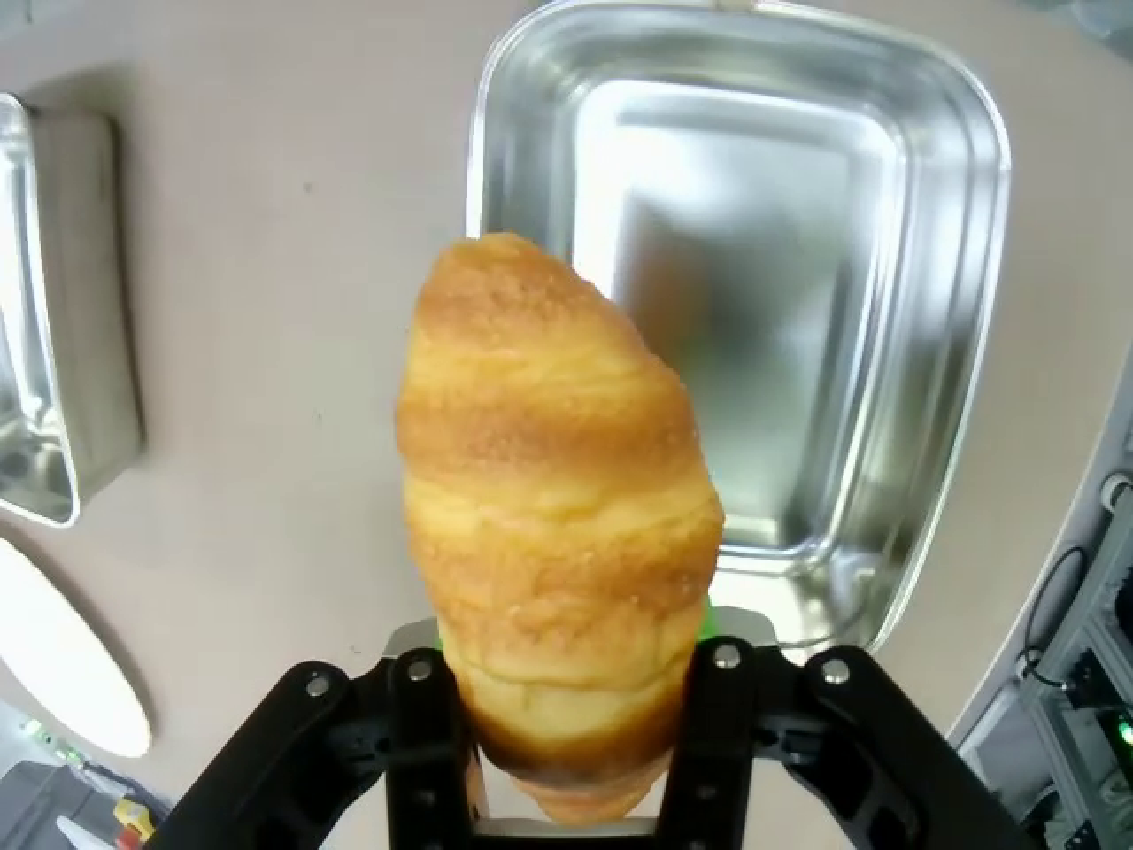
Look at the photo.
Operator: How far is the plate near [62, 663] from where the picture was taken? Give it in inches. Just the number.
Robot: 13.8
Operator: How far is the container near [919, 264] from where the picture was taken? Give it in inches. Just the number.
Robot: 6.5
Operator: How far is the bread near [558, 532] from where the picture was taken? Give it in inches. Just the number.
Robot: 3.5
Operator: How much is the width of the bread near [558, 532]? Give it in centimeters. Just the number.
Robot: 4.8
